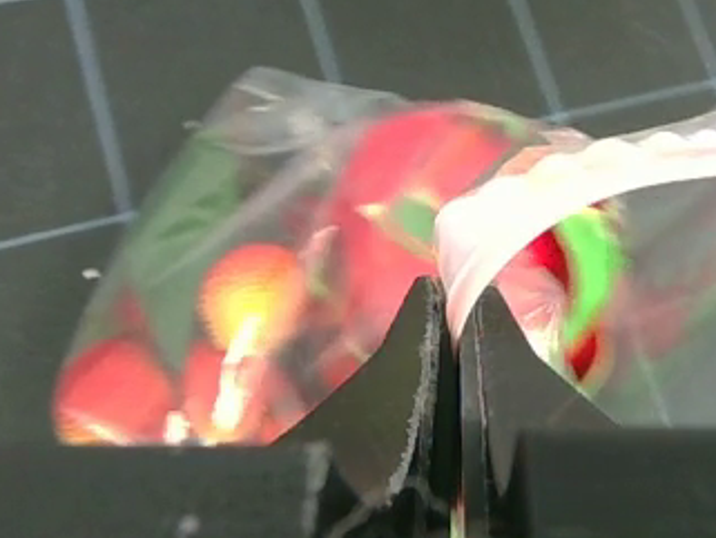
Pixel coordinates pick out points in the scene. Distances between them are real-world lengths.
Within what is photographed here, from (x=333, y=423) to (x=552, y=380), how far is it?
0.085 ft

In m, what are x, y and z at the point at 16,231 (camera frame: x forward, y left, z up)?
(0.376, 0.137, 0.016)

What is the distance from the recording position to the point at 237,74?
1.339ft

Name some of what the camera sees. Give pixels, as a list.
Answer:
- pinkish zipper strip (518,208)
- red strawberries (221,387)

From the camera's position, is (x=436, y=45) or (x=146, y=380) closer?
(x=146, y=380)

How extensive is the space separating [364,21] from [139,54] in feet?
0.35

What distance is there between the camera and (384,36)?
42.7cm

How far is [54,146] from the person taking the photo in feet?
1.27

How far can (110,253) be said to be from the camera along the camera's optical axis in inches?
15.01

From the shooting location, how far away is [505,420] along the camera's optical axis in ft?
0.29

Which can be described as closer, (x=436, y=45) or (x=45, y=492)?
(x=45, y=492)

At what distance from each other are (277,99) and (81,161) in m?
0.09

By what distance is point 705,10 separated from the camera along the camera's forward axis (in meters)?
0.47

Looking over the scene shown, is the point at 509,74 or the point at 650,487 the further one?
the point at 509,74

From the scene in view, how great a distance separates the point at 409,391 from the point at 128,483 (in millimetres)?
65

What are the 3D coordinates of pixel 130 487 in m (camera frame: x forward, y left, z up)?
(0.036, 0.009, -0.008)

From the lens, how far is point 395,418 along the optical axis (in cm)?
9.2

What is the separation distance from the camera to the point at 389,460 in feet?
0.26
